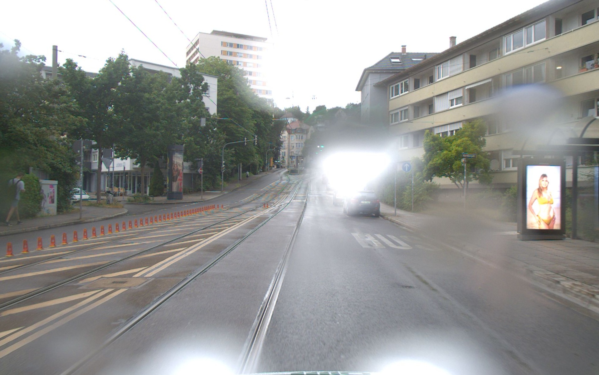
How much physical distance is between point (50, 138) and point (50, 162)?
2.42 m

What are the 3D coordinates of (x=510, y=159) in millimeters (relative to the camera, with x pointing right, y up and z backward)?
(15331, 1731, -37405)

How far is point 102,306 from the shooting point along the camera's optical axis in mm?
6410

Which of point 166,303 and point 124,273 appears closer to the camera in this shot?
point 166,303

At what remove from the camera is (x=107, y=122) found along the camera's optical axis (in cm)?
3753

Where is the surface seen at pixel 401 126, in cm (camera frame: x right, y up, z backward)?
(1032, 582, -5320)

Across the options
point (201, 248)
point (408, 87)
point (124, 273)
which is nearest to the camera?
point (124, 273)

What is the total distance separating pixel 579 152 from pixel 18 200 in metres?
18.4

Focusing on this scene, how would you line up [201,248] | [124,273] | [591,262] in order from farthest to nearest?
[201,248] > [591,262] > [124,273]

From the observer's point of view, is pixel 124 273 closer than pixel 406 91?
Yes

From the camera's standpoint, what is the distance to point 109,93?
117 feet

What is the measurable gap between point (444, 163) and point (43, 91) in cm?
2522

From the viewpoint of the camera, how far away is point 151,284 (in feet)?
25.1

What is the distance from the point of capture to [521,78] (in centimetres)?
3876

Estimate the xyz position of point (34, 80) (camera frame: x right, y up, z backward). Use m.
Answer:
(-12.98, 4.74, -24.22)

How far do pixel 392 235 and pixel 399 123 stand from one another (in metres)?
39.4

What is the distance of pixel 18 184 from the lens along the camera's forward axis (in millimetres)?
18110

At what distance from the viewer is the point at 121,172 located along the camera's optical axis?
6245 cm

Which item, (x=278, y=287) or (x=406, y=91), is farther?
(x=406, y=91)

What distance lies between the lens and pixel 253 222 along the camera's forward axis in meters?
20.3

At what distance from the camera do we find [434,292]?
7399 millimetres

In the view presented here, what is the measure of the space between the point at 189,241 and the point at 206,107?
4444 cm

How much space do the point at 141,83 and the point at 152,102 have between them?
6.04ft
